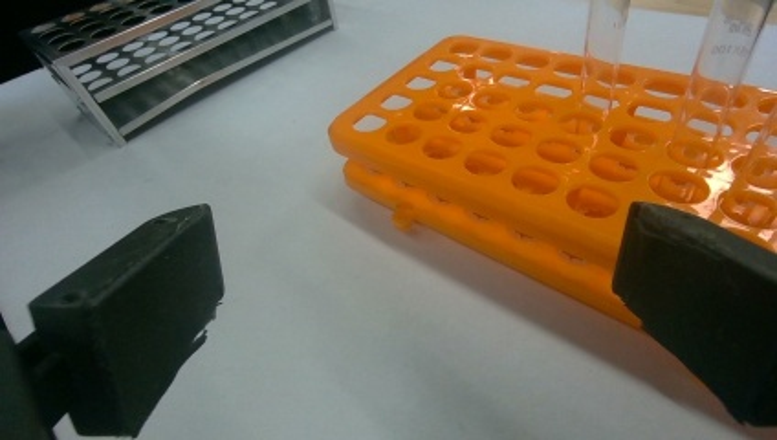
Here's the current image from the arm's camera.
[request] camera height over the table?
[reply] 163 mm
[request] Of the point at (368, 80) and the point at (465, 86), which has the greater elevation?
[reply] the point at (465, 86)
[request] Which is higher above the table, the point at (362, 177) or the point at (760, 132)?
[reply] the point at (760, 132)
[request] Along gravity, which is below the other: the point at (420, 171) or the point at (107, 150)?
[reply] the point at (107, 150)
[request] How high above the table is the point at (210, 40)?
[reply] 43 mm
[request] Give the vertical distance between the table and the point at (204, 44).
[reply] 43 mm
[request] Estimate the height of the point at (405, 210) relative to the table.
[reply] 18 mm
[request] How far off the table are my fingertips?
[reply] 76 mm
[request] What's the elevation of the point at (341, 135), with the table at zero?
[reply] 48 mm
